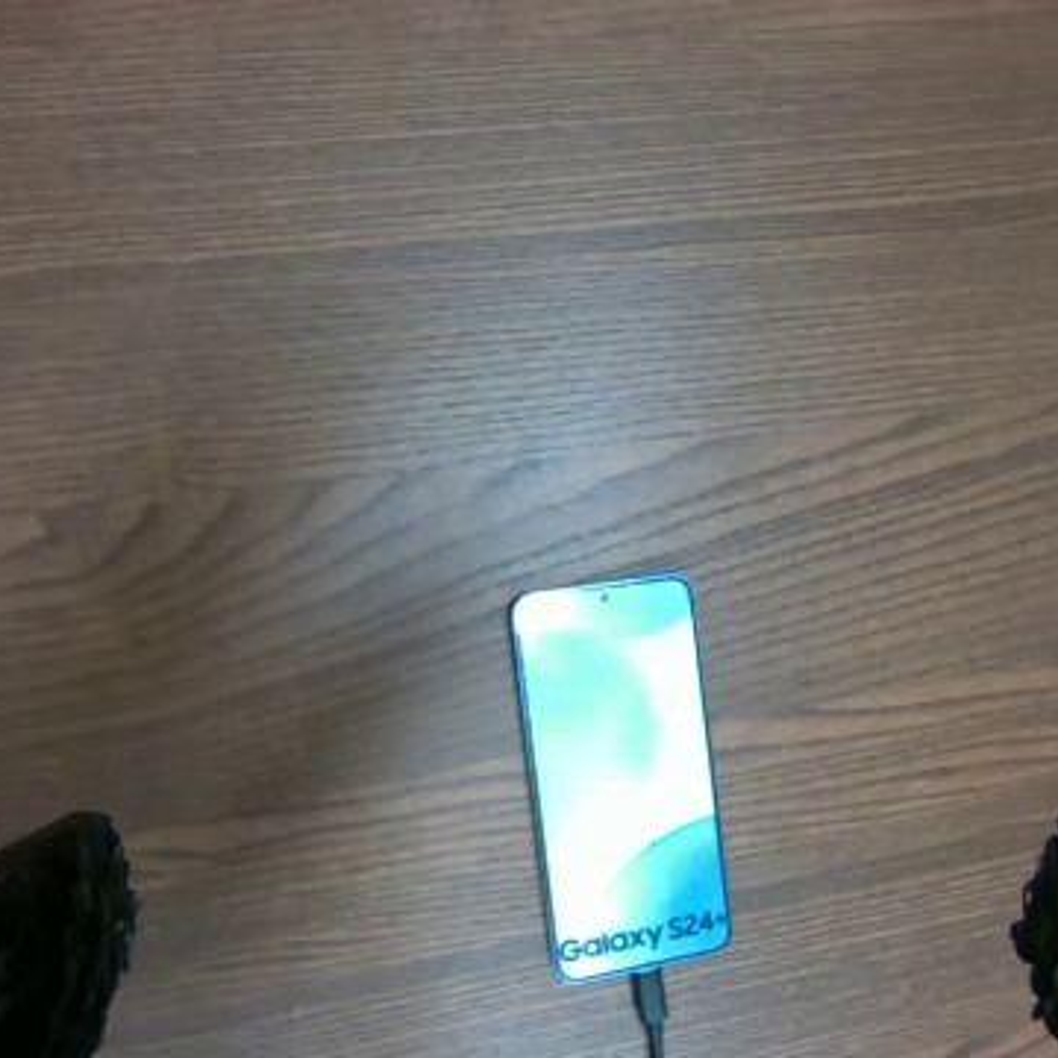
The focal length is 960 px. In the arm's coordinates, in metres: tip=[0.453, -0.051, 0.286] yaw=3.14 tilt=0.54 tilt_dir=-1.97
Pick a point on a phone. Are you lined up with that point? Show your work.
Phone: pixel (624, 789)
Spot straight below the gripper: (423, 644)
Error right in the image ~ 0.081 m
Error up in the image ~ -0.059 m
Image right, in the arm's axes = (cos(yaw), sin(yaw)) = (cos(3.14), sin(3.14)) = (-1.000, 0.002)
Image up, in the arm's axes = (-sin(yaw), cos(yaw)) = (-0.002, -1.000)
Move = error right * image right + error up * image up = 0.081 * (-1.000, 0.002) + (-0.059) * (-0.002, -1.000) = (-0.081, 0.059) m
Target = tip + move = (0.453, -0.051) + (-0.081, 0.059) = (0.372, 0.008) m
Length of the move = sqrt((-0.081)**2 + 0.059**2) = 0.100 m
Lined up (within 0.02 m)? 0.100 >= 0.02, so no
